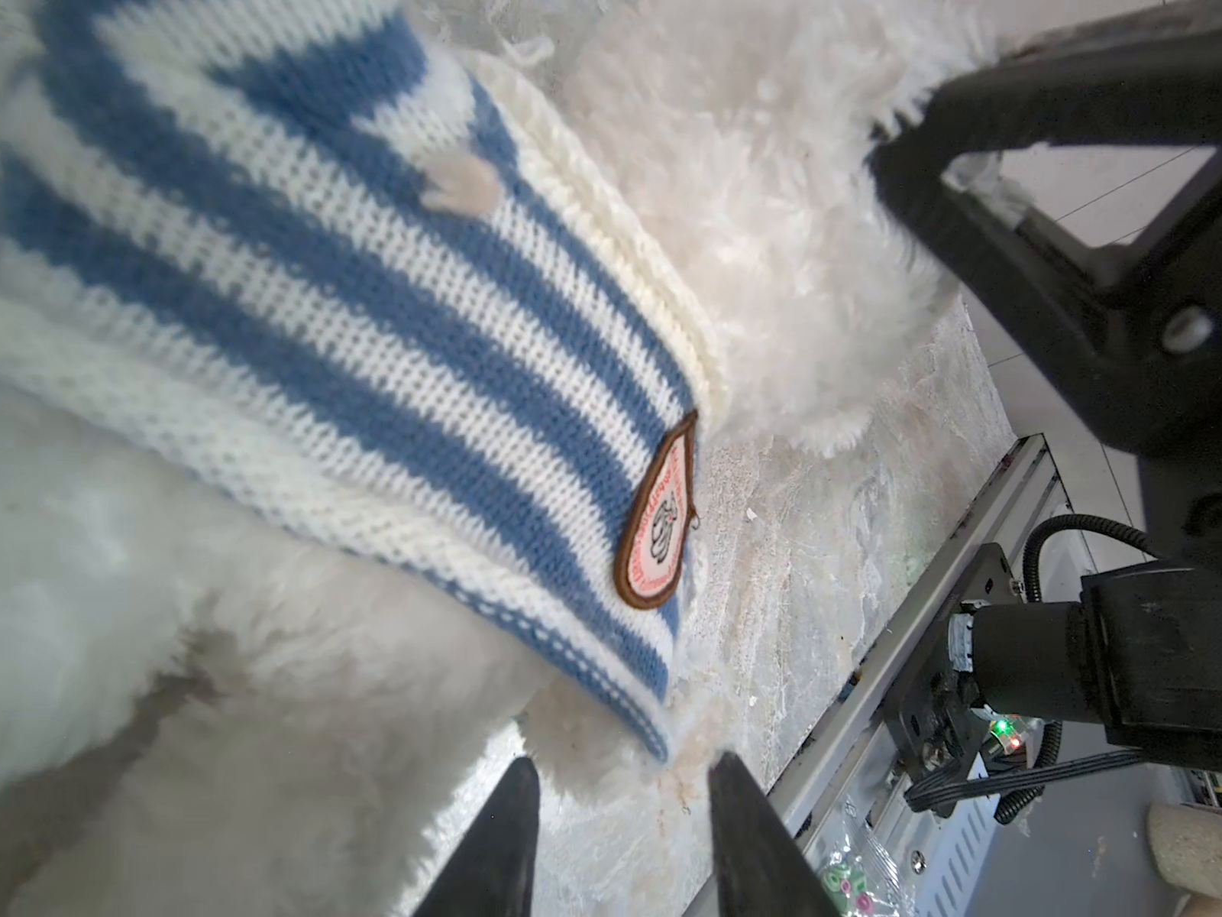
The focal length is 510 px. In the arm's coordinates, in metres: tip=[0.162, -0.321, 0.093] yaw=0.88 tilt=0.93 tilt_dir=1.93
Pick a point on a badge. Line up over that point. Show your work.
Badge: pixel (657, 524)
Going straight down, the gripper lands at: (461, 732)
Offset right in the picture ≈ 0.006 m
Offset up in the picture ≈ 0.046 m
Picture right, in the arm's axes = (cos(yaw), sin(yaw)) = (cos(0.88), sin(0.88)) = (0.637, 0.771)
Picture up, in the arm's axes = (-sin(yaw), cos(yaw)) = (-0.771, 0.637)
Move = offset right · picture right + offset up · picture up = 0.006 · (0.637, 0.771) + 0.046 · (-0.771, 0.637) = (-0.032, 0.034) m
New position = tip + move = (0.162, -0.321) + (-0.032, 0.034) = (0.130, -0.287) m
Length of the move = √((-0.032)² + 0.034²) = 0.047 m
Lined up before the move (within 0.02 m)? 0.047 ≥ 0.02, so no
